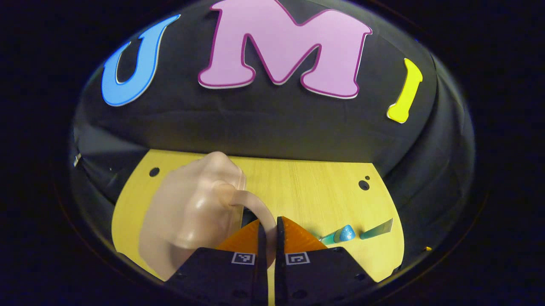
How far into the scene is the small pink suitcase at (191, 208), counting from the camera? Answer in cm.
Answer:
Roughly 12.0 centimetres from the viewpoint.
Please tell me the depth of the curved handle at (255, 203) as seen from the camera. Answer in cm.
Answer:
About 12.3 centimetres.
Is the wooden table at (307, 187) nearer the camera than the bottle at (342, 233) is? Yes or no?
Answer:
No
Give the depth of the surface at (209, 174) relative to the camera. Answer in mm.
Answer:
Roughly 160 millimetres from the viewpoint.
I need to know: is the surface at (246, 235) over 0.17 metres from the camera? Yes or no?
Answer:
No
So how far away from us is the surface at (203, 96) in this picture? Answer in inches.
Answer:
The camera is 9.6 inches from the surface at (203, 96).
